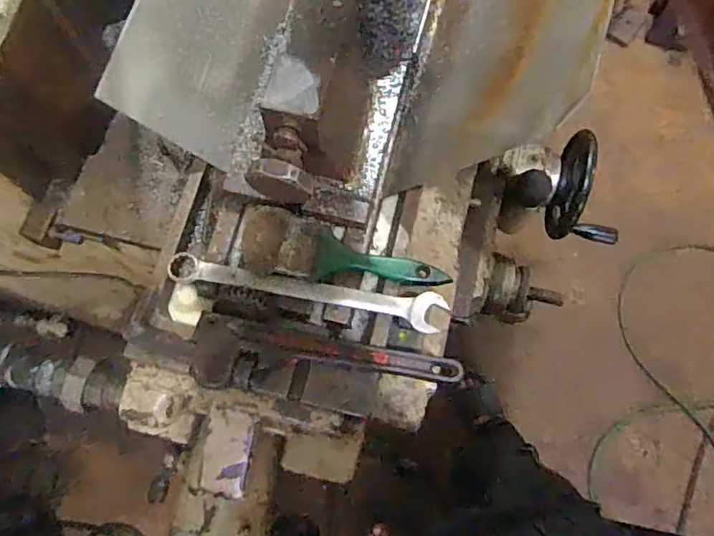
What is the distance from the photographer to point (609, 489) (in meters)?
1.568

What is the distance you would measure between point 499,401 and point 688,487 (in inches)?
22.37

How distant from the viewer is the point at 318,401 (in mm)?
559

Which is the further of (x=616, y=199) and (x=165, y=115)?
(x=616, y=199)

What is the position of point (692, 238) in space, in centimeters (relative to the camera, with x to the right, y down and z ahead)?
(104.9, -9.3, 176.2)

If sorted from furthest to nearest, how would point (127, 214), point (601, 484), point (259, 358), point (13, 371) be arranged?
point (601, 484) > point (127, 214) > point (13, 371) > point (259, 358)

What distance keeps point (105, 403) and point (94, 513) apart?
4.183 feet

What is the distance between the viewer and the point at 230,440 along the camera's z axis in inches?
22.30

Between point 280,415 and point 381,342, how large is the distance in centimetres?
12.5

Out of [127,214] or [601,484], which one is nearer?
[127,214]

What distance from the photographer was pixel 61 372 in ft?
1.948

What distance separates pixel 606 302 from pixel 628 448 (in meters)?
0.415

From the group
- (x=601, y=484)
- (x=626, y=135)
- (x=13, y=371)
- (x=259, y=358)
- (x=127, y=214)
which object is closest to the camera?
(x=259, y=358)

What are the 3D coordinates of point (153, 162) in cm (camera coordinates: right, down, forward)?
(-30.0, -15.6, 83.2)

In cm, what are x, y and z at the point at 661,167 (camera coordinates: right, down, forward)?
(93.9, -31.1, 174.2)

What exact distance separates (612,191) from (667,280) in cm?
33.7

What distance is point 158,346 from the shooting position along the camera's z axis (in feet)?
1.795

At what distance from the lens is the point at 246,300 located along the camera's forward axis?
571 mm

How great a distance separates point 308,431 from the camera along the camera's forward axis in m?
0.598

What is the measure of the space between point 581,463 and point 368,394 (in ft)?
4.147

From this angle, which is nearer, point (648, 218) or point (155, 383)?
point (155, 383)

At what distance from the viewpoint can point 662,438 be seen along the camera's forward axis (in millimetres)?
1594

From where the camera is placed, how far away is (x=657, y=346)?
1644 mm
